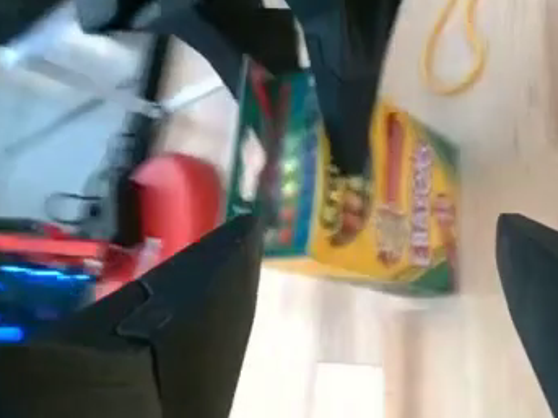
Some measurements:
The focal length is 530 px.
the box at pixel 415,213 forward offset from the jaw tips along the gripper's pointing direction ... 0.096 meters.
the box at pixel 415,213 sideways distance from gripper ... Right 0.022 meters.
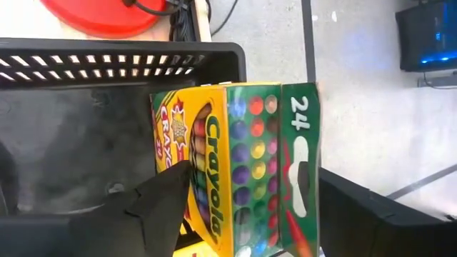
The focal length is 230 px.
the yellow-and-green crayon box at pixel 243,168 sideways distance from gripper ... Left 0.004 meters.
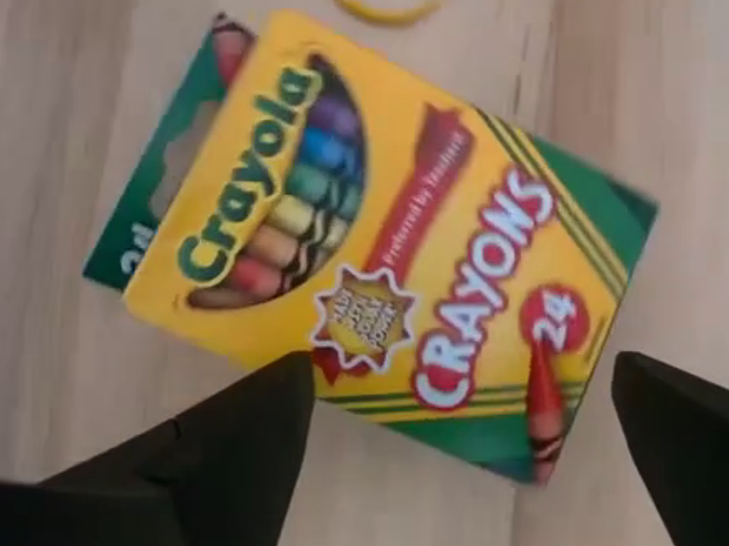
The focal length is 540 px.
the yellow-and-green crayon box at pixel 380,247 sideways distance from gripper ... Left 0.018 meters.
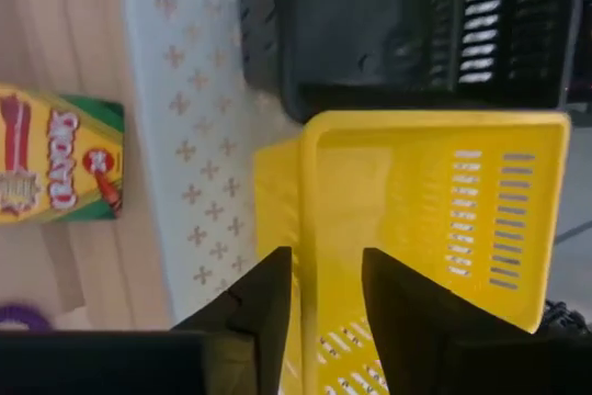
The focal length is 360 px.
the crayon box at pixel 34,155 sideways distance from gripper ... Left 0.151 meters.
